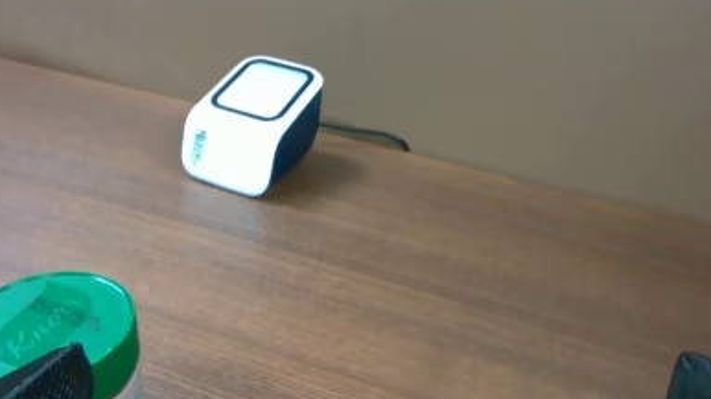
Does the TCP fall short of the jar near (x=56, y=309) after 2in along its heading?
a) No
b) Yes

b

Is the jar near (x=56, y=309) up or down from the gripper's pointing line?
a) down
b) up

a

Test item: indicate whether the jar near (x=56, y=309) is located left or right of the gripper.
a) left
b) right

a

